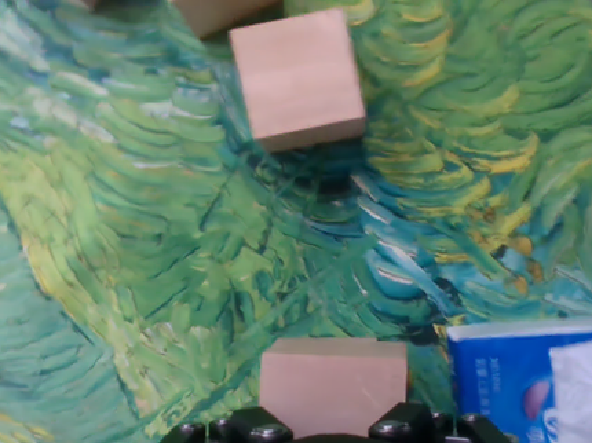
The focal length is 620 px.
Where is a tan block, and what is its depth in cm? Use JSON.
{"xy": [296, 57], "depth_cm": 32.6}
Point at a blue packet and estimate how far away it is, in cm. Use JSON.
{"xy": [500, 363], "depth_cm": 33.3}
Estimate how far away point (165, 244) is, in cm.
37.9
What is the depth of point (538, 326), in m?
0.346
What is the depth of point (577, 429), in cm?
32.8
